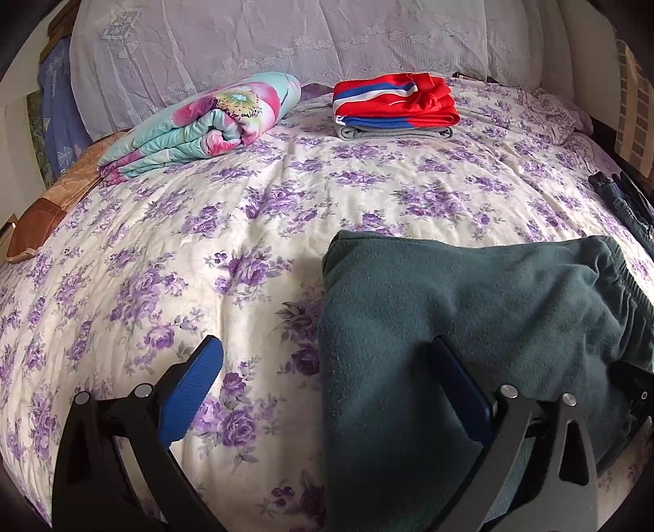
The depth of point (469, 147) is 13.6in.
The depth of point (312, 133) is 16.2in.
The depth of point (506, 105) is 18.1in.
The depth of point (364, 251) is 5.5in.
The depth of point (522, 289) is 4.5in.
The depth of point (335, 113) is 14.1in.
